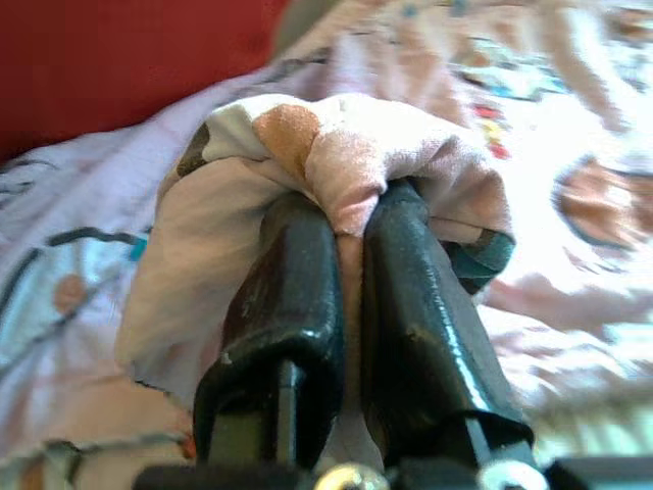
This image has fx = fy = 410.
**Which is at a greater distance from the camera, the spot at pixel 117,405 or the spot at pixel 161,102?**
the spot at pixel 161,102

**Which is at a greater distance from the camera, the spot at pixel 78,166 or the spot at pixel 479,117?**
the spot at pixel 479,117

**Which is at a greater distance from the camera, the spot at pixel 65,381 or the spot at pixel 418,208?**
the spot at pixel 65,381

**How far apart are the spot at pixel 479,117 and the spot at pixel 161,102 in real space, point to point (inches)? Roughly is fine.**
18 inches

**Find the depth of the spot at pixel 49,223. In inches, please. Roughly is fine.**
14 inches

